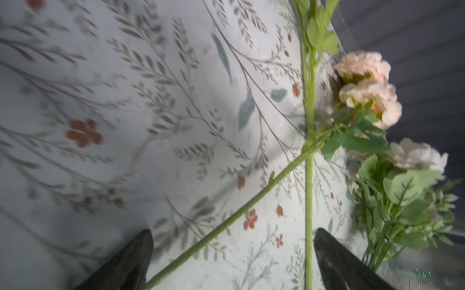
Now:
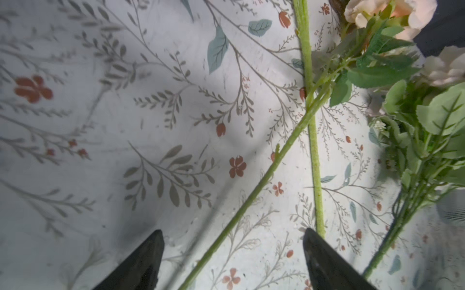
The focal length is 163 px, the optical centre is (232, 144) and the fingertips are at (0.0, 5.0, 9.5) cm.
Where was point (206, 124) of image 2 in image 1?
[230, 177]
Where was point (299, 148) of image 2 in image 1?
[297, 202]
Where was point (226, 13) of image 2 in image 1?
[256, 80]
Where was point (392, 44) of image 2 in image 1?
[370, 127]
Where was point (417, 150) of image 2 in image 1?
[382, 213]
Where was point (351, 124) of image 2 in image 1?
[334, 182]
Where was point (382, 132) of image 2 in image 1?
[356, 192]
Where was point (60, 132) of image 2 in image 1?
[102, 179]
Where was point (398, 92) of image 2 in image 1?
[371, 163]
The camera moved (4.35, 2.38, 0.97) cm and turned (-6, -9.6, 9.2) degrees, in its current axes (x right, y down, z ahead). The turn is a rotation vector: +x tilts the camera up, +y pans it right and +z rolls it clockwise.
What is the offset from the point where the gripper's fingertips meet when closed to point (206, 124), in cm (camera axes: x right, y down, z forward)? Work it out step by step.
In image 1: (230, 177)
Lens distortion: small
Without the rotation = (230, 177) rotated by (6, 9.6, -9.2) degrees = (261, 158)
Shift in x = 261 - 206 = 55 px
Pixels from centre = 261 - 232 = 29 px
Depth = (focal length * move right - pixels from centre * move ahead) / shift = (163 * 4.35 - 29 * 0.97) / 55 = (709.05 - 28.13) / 55 = 680.92 / 55 = 12.4 cm
Right of the camera = (x - centre x) * depth / focal length = (206 - 232) * 12.4 / 163 = -2.0 cm
Down from the camera = (y - centre y) * depth / focal length = (124 - 144) * 12.4 / 163 = -1.5 cm
From the fingertips = (right, down, depth) - fingertips = (-2.0, -1.5, 12.4) - (0.0, 5.0, 9.5) = (-2.0, -6.5, 2.9) cm
Between the fingers? no
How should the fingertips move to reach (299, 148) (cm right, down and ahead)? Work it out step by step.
In image 1: (297, 202)
Lens distortion: small
Without the rotation = (297, 202) rotated by (6, 9.6, -9.2) degrees = (337, 174)
Shift in x = 337 - 299 = 38 px
Pixels from centre = 337 - 232 = 105 px
Depth = (focal length * move right - pixels from centre * move ahead) / shift = (163 * 4.35 - 105 * 0.97) / 38 = (709.05 - 101.85) / 38 = 607.2 / 38 = 16.0 cm
Right of the camera = (x - centre x) * depth / focal length = (299 - 232) * 16.0 / 163 = 6.6 cm
Down from the camera = (y - centre y) * depth / focal length = (148 - 144) * 16.0 / 163 = 0.4 cm
From the fingertips = (right, down, depth) - fingertips = (6.6, 0.4, 16.0) - (0.0, 5.0, 9.5) = (6.6, -4.6, 6.5) cm
Between the fingers? no
